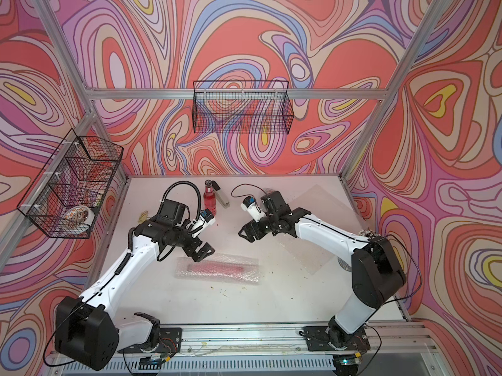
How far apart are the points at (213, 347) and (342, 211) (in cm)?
80.7
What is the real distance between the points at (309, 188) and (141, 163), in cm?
87.6
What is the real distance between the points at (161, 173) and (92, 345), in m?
0.954
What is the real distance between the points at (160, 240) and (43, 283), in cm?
47.0
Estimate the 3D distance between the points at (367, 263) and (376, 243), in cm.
5.7
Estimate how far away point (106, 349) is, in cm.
41.7
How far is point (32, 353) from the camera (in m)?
0.664
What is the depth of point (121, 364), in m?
0.713
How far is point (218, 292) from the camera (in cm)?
84.6
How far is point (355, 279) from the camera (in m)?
0.490
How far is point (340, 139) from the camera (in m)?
1.106
